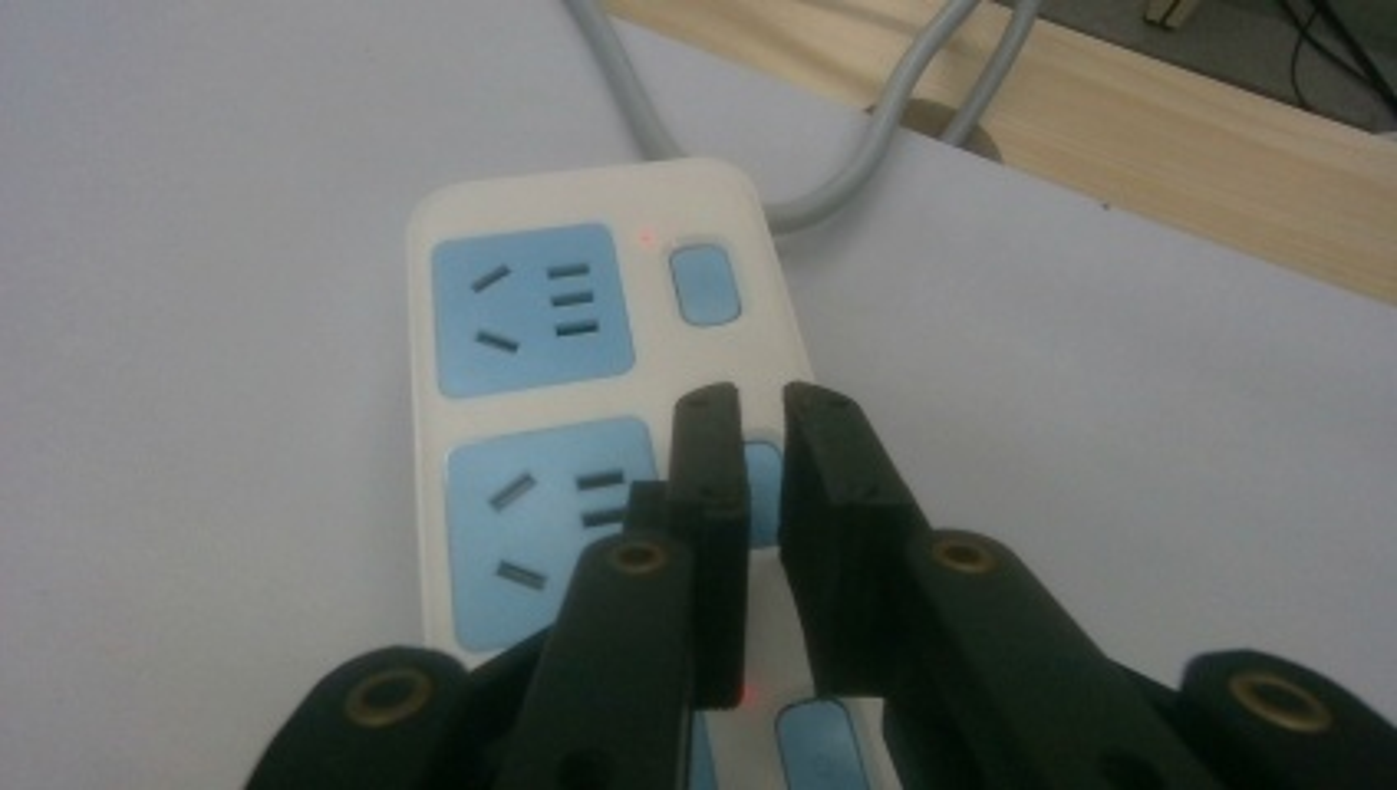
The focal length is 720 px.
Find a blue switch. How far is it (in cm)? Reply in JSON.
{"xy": [700, 264], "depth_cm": 13.9}
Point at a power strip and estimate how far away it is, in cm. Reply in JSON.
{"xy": [598, 288], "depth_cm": 13.5}
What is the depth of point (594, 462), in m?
0.12
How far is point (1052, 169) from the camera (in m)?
0.22
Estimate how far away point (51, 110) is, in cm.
18.2
